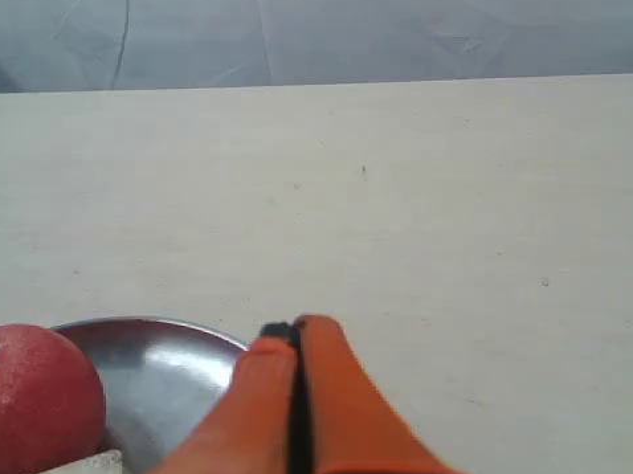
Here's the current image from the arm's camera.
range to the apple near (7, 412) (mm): 258
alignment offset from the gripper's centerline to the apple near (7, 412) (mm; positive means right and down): -114, 98
